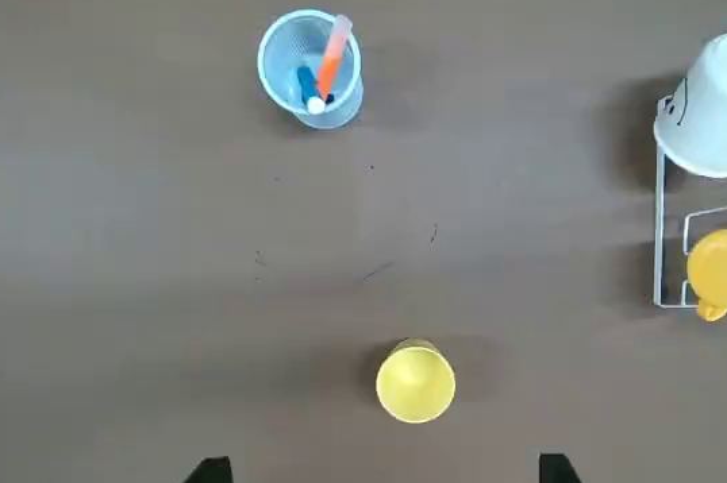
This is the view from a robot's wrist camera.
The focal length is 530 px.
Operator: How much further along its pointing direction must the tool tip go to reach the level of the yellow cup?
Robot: 370 mm
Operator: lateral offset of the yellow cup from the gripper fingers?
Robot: Right by 5 mm
